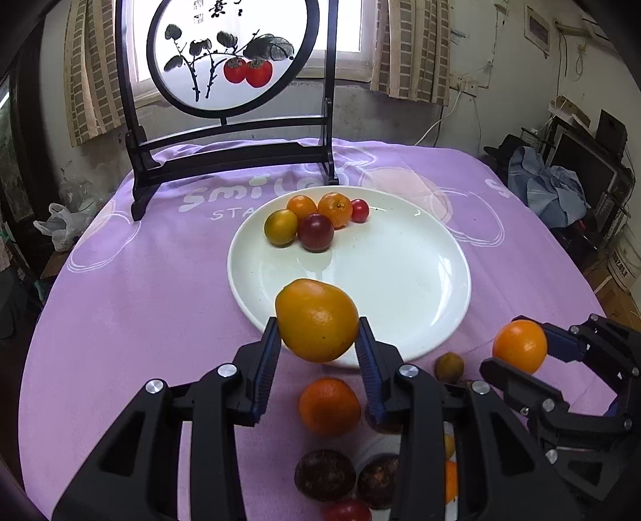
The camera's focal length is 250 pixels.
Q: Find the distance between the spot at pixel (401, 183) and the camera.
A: The depth at the spot at pixel (401, 183) is 39.1 cm.
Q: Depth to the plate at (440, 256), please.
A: Measured from the camera, the plate at (440, 256) is 26.7 cm away.
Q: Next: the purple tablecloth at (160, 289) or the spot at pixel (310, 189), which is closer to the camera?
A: From the camera's viewpoint, the closer of the purple tablecloth at (160, 289) and the spot at pixel (310, 189) is the purple tablecloth at (160, 289).
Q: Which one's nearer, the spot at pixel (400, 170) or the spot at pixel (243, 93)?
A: Between the spot at pixel (400, 170) and the spot at pixel (243, 93), the one closer to the camera is the spot at pixel (243, 93).
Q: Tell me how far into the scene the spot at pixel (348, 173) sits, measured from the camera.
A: Looking through the camera, the spot at pixel (348, 173) is about 42.0 cm away.
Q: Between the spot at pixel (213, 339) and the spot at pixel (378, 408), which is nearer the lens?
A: Of the spot at pixel (378, 408) and the spot at pixel (213, 339), the shallower in depth is the spot at pixel (378, 408).
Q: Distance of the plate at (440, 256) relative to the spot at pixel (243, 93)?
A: The spot at pixel (243, 93) and the plate at (440, 256) sit about 35.3 cm from each other.
